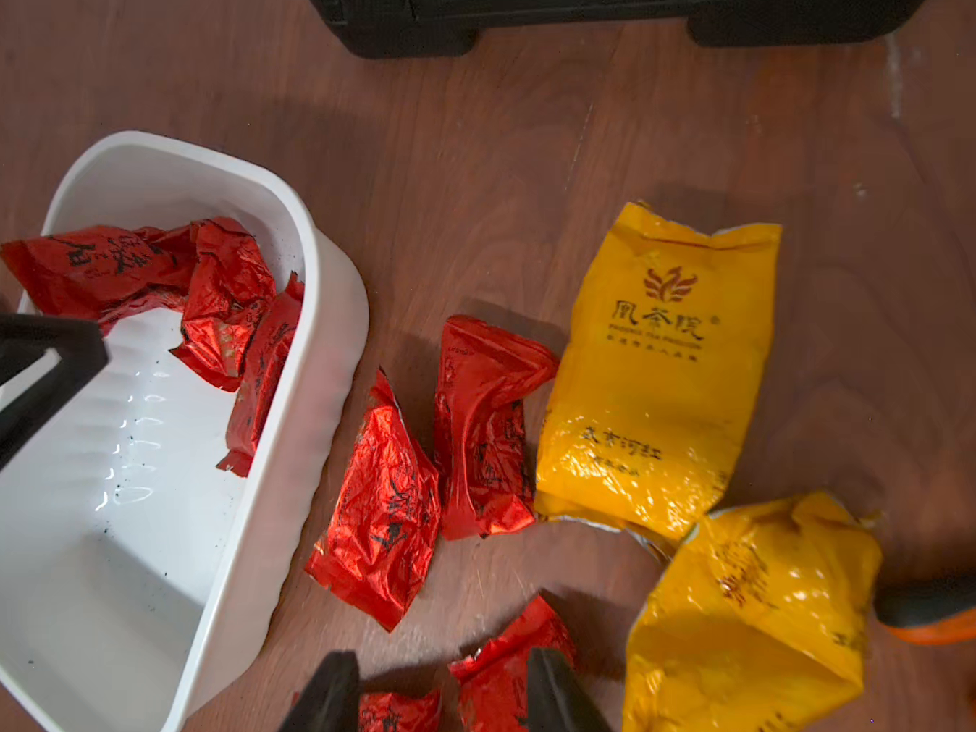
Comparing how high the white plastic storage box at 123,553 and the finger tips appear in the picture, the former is higher.
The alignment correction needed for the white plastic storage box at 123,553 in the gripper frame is 19.4cm left and 11.6cm down.
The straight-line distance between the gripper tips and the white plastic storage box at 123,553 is 27.6cm.
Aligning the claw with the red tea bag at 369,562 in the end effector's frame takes 3.6cm left and 6.8cm down.
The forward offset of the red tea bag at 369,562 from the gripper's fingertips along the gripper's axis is 10.2cm.
